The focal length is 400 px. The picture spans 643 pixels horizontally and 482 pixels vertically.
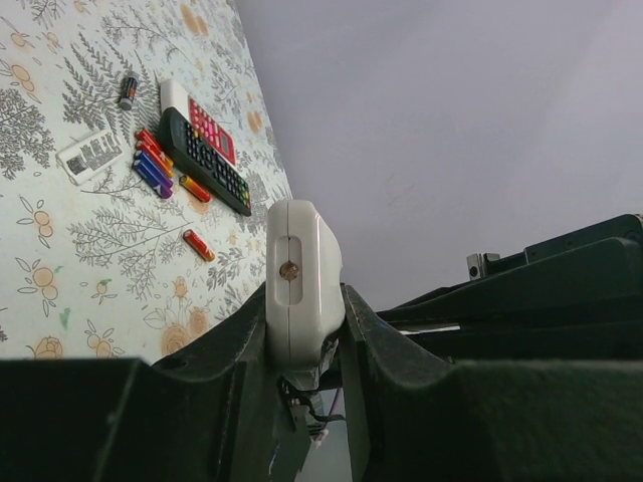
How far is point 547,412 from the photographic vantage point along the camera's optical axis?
0.031 metres

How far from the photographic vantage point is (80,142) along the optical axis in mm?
275

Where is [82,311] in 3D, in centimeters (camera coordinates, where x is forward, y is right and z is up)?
(24.7, -14.6, -4.2)

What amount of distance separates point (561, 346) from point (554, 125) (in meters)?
0.712

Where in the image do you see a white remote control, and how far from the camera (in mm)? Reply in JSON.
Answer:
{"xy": [299, 286], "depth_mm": 103}

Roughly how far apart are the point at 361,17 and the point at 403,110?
19.5cm

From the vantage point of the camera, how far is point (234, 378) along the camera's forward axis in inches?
2.72

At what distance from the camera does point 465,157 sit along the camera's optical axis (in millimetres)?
754

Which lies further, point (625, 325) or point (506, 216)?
point (506, 216)

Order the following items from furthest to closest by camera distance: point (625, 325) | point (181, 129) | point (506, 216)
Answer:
point (506, 216), point (181, 129), point (625, 325)

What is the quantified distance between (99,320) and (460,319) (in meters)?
0.223

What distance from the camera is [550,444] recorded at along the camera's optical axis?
0.096ft

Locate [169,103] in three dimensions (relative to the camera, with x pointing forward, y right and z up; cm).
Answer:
(39.0, -14.4, 14.0)

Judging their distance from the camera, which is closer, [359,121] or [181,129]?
[181,129]

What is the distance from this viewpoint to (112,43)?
344 mm

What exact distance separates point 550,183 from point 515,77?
20.4 centimetres

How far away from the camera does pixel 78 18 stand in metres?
0.311

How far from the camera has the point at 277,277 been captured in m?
0.104
